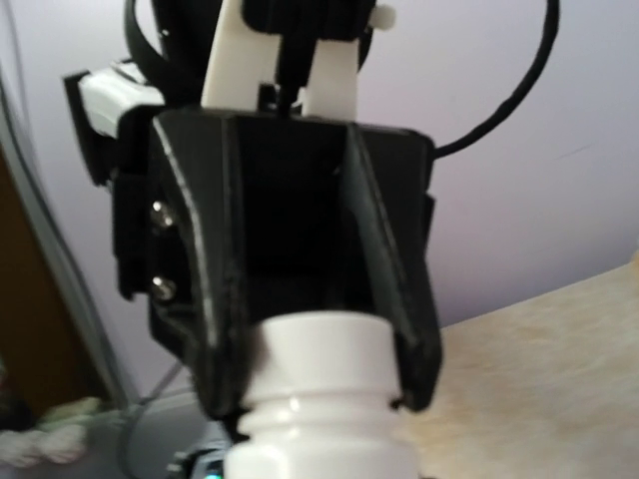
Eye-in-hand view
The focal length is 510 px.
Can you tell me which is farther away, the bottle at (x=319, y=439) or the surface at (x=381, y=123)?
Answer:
surface at (x=381, y=123)
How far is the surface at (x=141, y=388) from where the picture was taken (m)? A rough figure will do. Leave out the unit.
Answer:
0.78
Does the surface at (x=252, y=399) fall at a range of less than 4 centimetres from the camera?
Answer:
no
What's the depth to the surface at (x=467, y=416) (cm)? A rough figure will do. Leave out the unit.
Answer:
50
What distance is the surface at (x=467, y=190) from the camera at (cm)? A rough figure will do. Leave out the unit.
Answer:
71
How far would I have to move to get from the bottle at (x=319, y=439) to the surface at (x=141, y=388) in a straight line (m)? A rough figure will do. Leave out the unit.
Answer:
0.80
